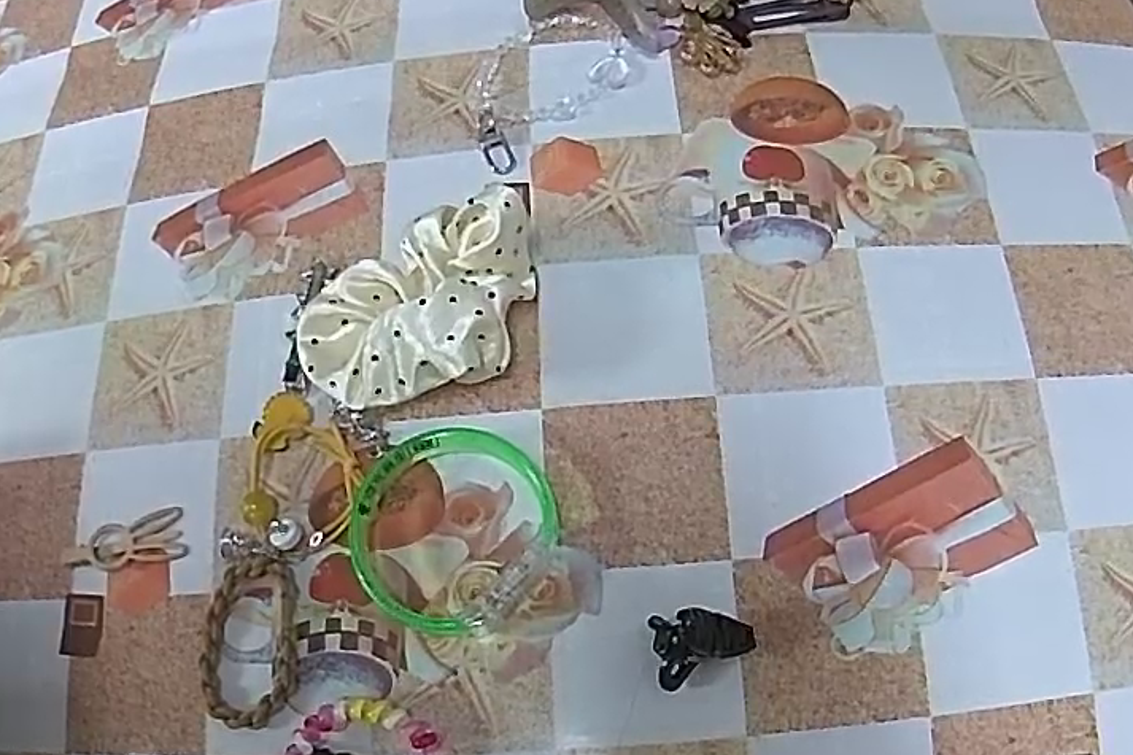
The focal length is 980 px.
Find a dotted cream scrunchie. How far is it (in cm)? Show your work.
Position in the image: (388, 332)
Edge pixels: (302, 366), (531, 263)
Apparent size = √((531 − 302)² + (366 − 263)²) = 251 px
Real size ≈ 9.6 cm
Depth = focal length × real size ÷ apparent size = 980 × 9.6 ÷ 251 = 37.5 cm
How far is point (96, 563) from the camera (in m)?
0.357
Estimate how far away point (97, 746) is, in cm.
33.9
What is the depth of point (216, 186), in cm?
41.6
